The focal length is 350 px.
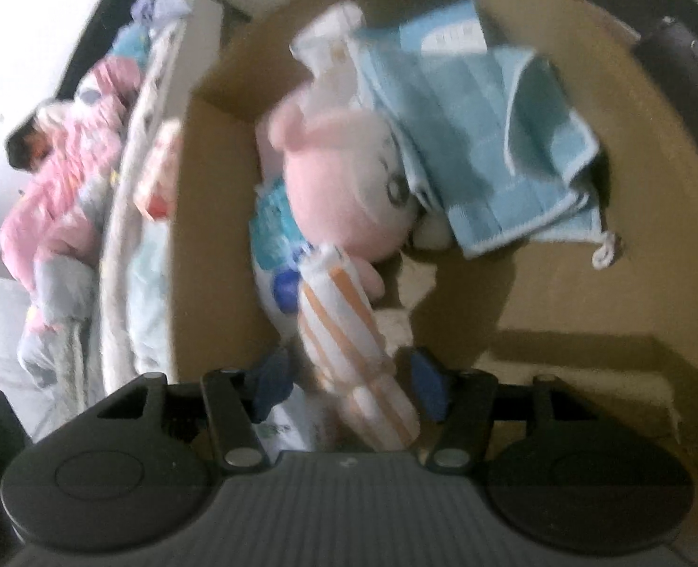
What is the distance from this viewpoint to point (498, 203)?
7.89 inches

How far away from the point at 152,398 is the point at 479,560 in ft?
0.249

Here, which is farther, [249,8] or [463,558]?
[249,8]

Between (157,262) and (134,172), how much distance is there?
56.2cm

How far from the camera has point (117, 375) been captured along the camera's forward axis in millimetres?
524

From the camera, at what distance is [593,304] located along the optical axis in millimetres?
172

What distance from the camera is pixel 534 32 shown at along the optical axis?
0.491 feet

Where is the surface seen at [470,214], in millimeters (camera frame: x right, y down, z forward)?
(74, -42, 205)

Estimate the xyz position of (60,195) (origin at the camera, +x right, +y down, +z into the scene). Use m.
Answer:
(-1.127, -0.333, 1.015)

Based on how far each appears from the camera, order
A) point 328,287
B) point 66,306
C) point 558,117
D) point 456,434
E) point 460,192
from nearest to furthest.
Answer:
1. point 456,434
2. point 328,287
3. point 558,117
4. point 460,192
5. point 66,306

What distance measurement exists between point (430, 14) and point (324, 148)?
221 millimetres

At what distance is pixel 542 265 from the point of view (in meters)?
0.196

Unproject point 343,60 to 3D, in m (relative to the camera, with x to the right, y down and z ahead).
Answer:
(-0.006, -0.199, 0.273)

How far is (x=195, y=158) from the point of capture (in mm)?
298

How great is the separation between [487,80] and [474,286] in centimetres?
13.9

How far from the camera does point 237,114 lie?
0.357 meters

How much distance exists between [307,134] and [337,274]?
0.359 ft

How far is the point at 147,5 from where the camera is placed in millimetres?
1140

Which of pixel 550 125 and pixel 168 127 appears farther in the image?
pixel 168 127

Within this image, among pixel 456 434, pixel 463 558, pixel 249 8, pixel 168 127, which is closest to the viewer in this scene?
pixel 463 558

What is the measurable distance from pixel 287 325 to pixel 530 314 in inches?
7.16

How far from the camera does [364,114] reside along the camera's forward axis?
8.02 inches
